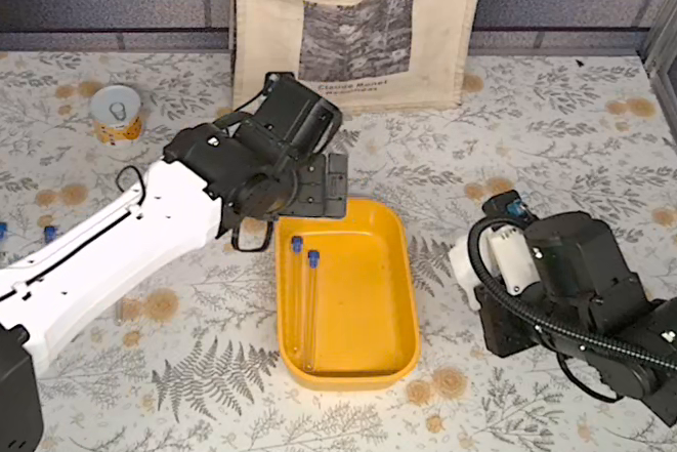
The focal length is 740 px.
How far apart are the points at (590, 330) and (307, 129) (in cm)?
28.4
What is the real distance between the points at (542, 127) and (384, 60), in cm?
28.2
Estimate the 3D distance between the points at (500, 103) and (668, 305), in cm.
63.0
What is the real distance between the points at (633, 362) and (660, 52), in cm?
84.6
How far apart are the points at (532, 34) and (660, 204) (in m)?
0.351
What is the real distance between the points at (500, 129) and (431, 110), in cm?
10.8
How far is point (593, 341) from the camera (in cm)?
53.6
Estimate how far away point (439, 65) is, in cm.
112.4
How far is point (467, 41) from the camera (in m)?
1.078
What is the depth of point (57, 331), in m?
0.478
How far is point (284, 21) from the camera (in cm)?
101.1
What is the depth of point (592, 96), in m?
1.184
